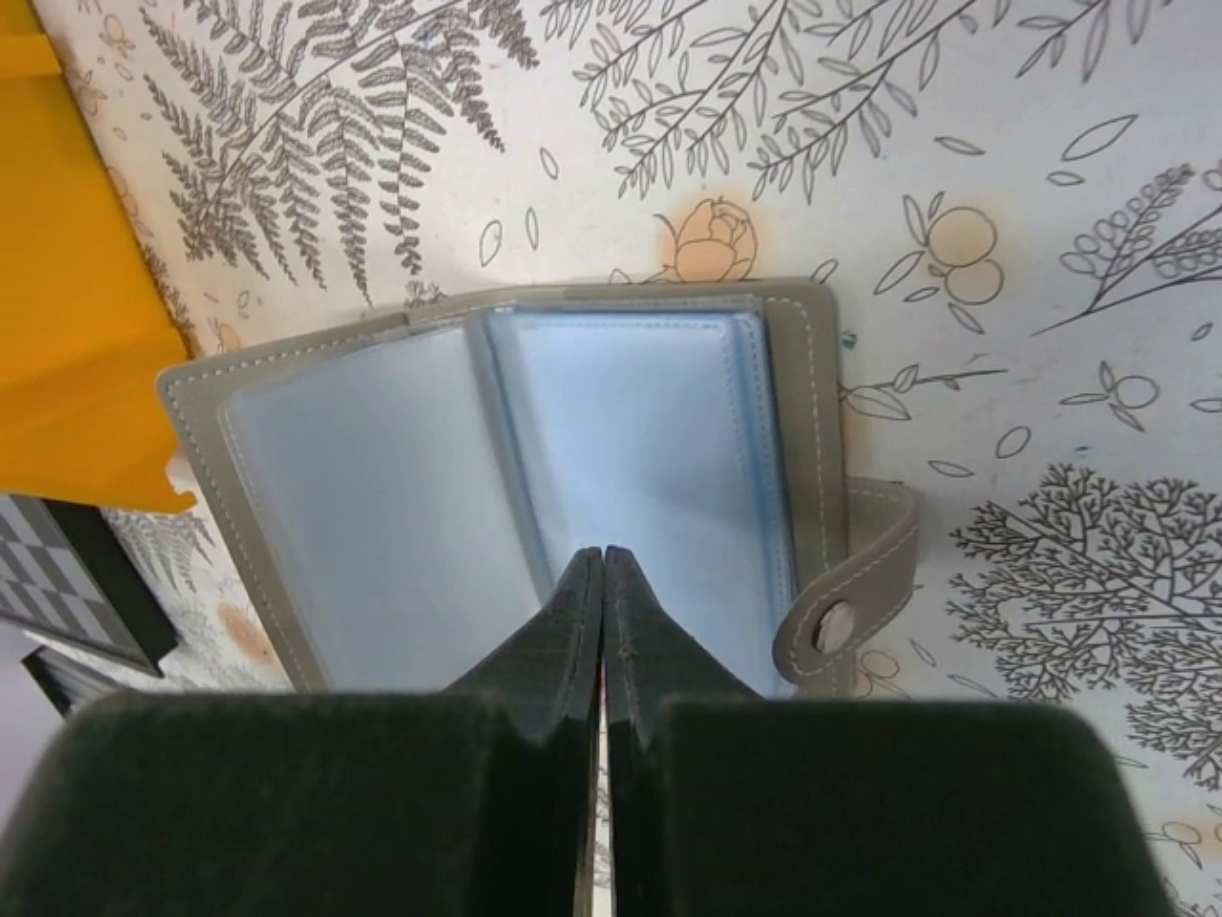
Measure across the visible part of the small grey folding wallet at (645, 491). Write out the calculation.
Real span ≈ 14.7 cm
Edges: (211, 502), (901, 485)
Apparent span = √((901 - 211)² + (502 - 485)²) = 690 px
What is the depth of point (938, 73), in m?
0.11
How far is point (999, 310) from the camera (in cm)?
12.3
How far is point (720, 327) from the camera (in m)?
0.14
